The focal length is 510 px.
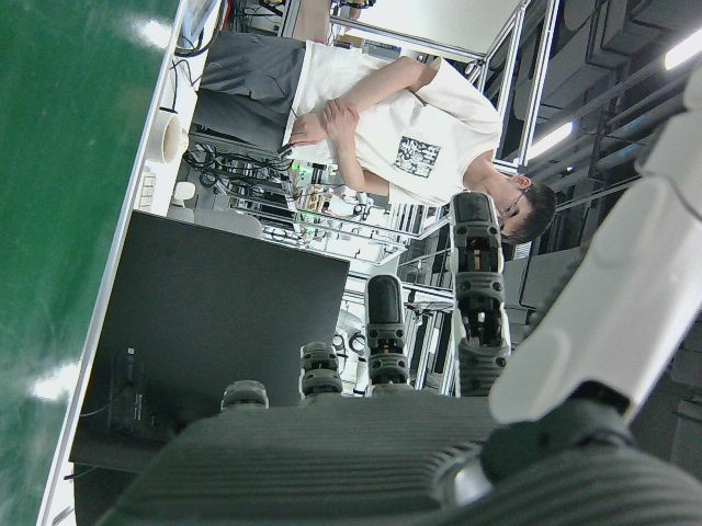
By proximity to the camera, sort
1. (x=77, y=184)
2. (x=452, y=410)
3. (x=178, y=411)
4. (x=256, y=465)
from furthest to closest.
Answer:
(x=178, y=411) > (x=77, y=184) > (x=452, y=410) > (x=256, y=465)

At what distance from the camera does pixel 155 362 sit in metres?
0.65

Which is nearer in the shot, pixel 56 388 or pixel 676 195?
pixel 676 195

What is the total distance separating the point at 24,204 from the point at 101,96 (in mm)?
61

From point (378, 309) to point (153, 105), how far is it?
0.520ft

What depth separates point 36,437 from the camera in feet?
0.74

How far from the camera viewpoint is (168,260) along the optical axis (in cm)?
60.5

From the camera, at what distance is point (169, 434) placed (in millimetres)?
666

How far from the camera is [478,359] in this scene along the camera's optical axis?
0.653 feet

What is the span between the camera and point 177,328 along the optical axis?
24.75 inches

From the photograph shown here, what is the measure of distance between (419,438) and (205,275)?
1.789ft

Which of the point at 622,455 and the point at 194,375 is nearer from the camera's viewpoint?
the point at 622,455

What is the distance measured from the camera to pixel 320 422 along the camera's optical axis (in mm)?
105

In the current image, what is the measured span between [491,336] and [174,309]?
1.644ft

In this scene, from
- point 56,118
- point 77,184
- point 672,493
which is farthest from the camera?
point 77,184

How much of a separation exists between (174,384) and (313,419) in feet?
1.98

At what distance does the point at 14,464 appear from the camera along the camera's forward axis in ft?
0.69

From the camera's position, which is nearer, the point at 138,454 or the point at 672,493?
the point at 672,493

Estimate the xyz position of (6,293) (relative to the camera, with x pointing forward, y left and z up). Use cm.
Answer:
(17.5, 12.0, -0.9)

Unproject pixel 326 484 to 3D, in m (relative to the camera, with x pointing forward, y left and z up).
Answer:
(0.083, 0.004, -0.036)

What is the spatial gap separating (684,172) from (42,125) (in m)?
0.19

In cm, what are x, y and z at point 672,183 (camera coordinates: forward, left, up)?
(7.6, -4.8, 1.2)

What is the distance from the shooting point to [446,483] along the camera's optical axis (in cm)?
8.1
